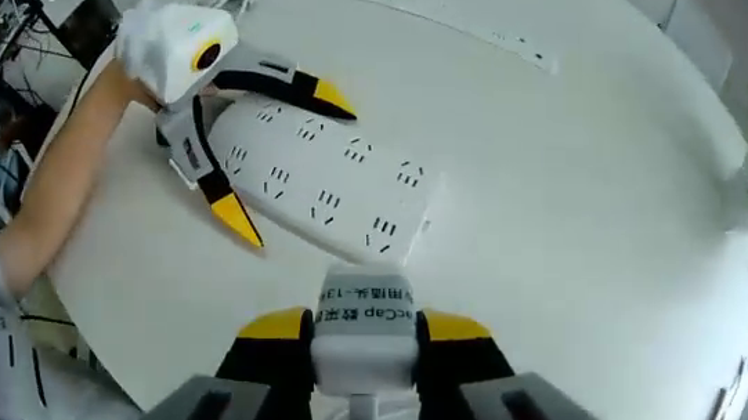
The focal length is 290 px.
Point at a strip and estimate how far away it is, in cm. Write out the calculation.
Position in the image: (317, 178)
Endpoints: (291, 228), (343, 124)
Size in pixels = √((343 − 291)² + (228 − 124)²) = 116 px
True size ≈ 9.7 cm
Distance = focal length × true size ÷ size in pixels = 290 × 9.7 ÷ 116 = 24.2 cm
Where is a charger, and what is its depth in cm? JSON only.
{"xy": [367, 335], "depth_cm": 8.5}
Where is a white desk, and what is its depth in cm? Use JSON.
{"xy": [574, 176], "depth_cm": 25.8}
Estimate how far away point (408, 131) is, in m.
0.273
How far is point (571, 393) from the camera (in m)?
0.179
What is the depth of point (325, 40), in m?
0.319
